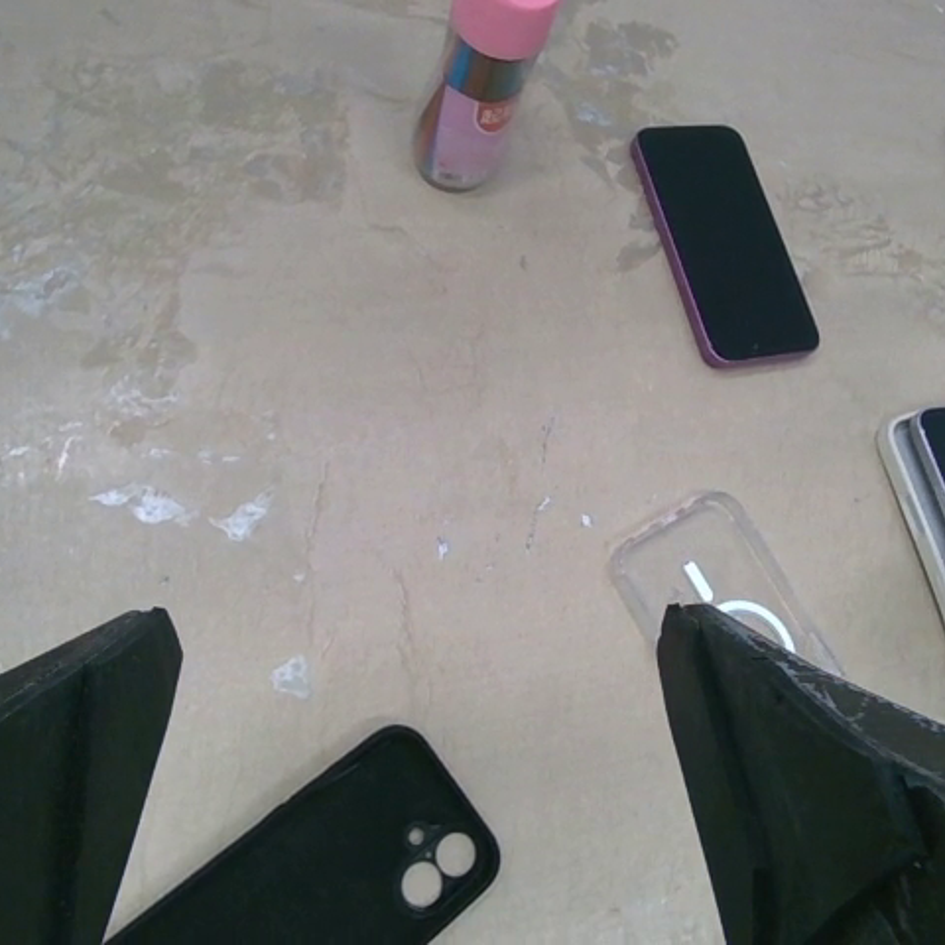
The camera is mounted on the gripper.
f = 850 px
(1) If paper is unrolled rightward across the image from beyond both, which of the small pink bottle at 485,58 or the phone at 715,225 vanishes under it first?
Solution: the small pink bottle
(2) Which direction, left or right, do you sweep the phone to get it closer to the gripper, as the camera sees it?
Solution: left
